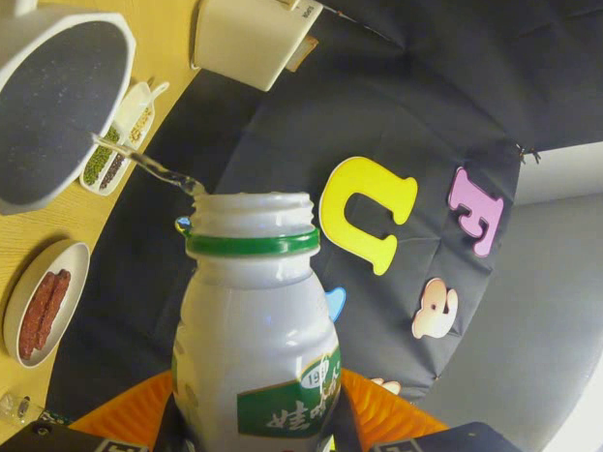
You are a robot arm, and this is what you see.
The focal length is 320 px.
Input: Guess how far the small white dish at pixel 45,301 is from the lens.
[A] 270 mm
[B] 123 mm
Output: A
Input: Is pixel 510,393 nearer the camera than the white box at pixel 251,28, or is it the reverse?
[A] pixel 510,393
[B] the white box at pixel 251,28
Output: B
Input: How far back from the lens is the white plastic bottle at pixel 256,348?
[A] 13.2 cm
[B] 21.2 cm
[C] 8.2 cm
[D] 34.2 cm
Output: C
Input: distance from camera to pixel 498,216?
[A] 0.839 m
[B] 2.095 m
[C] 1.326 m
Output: C
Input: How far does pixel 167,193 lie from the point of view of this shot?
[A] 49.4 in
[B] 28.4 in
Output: B
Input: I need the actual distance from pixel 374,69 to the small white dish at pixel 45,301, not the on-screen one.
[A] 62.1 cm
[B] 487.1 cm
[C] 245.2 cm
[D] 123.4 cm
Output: D
